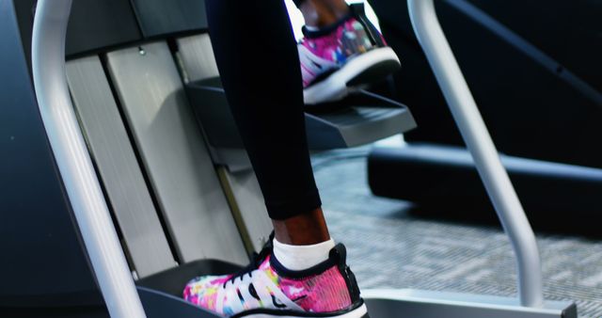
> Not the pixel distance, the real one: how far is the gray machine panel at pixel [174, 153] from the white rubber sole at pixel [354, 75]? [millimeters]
Estimated: 408 mm.
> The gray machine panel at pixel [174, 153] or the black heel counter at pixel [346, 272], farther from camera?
The gray machine panel is further away.
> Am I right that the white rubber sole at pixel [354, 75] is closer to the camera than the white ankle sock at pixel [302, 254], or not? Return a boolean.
False
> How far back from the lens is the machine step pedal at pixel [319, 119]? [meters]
1.843 m or so.
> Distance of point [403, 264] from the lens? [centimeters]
Somewhere near 270.7 cm.
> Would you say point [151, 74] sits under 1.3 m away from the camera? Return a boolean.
False
